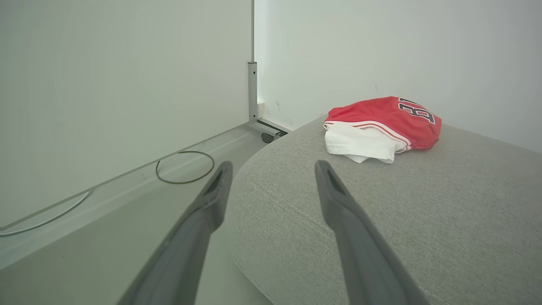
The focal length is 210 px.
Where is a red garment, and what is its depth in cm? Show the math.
Position in the image: (394, 115)
Opposite edges: (342, 107), (438, 137)
Span in the image = √((438 - 342)² + (137 - 107)²) = 101 px
Actual span ≈ 17.6 cm
Distance = focal length × actual span / span in the image = 210 × 17.6 / 101 = 36.6 cm
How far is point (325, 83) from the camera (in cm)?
84.6
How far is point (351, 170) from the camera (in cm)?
32.2
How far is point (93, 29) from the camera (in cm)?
50.2
